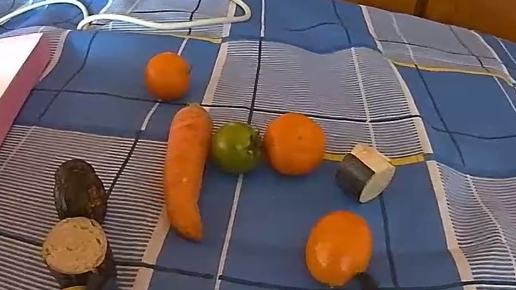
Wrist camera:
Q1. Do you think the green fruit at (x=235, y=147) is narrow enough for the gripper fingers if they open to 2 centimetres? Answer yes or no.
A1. No

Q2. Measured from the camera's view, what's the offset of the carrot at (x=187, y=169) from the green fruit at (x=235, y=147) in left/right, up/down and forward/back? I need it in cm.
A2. Left: 2.8 centimetres / down: 1.4 centimetres / back: 0.8 centimetres

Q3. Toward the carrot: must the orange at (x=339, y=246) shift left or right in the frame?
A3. Left

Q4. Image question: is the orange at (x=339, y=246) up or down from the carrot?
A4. Down

